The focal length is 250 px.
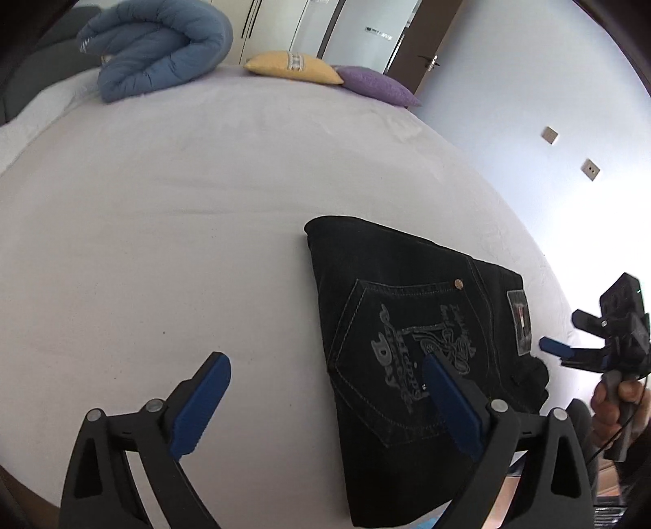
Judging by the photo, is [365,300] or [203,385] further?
[365,300]

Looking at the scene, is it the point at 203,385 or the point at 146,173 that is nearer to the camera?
the point at 203,385

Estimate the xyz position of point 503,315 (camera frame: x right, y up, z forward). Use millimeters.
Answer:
(213, -41, 238)

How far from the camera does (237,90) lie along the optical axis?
1.681ft

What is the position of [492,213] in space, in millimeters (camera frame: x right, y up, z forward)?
(393, 157, 470)

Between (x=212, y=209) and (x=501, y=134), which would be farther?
(x=501, y=134)

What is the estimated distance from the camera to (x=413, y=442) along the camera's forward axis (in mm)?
135

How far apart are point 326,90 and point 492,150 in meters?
1.084

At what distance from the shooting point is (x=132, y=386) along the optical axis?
0.119 m

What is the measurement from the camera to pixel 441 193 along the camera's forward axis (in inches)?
16.97

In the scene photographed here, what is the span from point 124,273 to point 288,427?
0.582 feet

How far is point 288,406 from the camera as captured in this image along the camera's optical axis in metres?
0.147

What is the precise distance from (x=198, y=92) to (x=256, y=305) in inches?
25.42

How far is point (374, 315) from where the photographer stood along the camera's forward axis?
0.591ft

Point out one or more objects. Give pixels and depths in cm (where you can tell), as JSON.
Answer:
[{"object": "yellow pillow", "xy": [293, 67], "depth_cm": 69.7}, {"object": "purple pillow", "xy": [378, 85], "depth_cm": 78.2}, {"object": "white bed", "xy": [183, 212], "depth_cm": 22.3}, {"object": "rolled blue duvet", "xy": [159, 44]}]

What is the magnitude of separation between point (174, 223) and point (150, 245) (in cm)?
3.5

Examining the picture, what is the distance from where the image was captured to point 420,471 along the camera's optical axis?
0.407 ft

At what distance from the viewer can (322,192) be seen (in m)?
0.305
